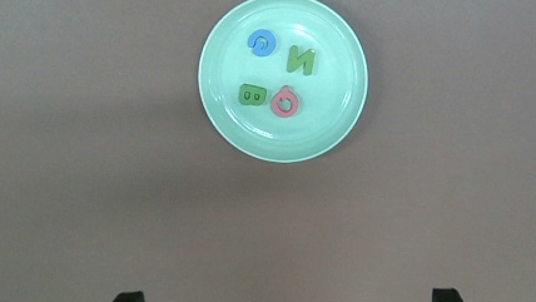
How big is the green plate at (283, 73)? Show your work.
Actual size ≈ 19.7 cm
Edges: (223, 18), (343, 137)
Size in the image = √((343 − 223)² + (137 − 18)²) = 169 px
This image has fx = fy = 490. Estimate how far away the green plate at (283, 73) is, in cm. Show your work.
Depth = focal length × actual size / size in the image = 490 × 19.7 / 169 = 57.1 cm
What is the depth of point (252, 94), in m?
0.59
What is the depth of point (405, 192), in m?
0.62
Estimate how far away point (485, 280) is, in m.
0.64
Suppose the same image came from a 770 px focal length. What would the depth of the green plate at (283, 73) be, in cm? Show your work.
Depth = focal length × actual size / size in the image = 770 × 19.7 / 169 = 89.8 cm
